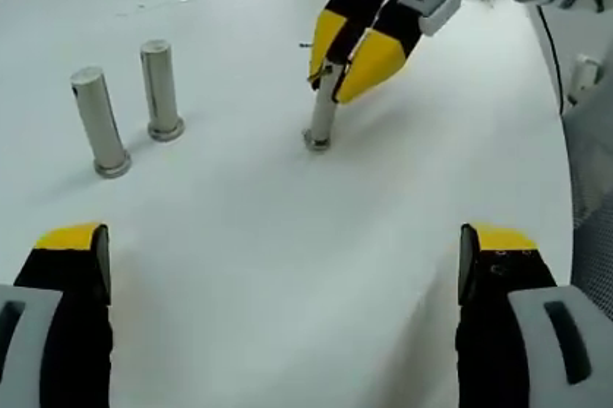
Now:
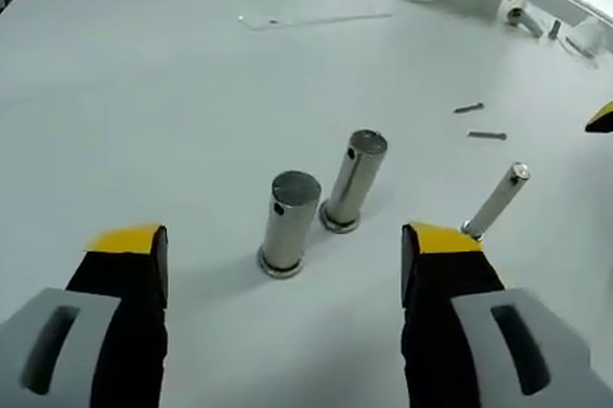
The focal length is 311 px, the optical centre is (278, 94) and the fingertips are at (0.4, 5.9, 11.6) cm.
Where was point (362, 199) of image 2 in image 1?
[175, 103]
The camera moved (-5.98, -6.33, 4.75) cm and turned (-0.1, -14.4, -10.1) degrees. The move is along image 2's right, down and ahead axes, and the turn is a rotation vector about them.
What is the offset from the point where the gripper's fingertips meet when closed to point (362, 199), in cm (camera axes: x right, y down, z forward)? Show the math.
Match in image 1: (175, 103)
Lens distortion: too large to triangulate
Depth by eye ≈ 16.2 cm
Right of the camera ≈ 4.7 cm
Down from the camera ≈ 5.9 cm
Offset = (right, down, depth) - fingertips = (4.7, 5.9, 16.2) - (0.4, 5.9, 11.6) = (4.3, 0.0, 4.6) cm
Between the fingers? no
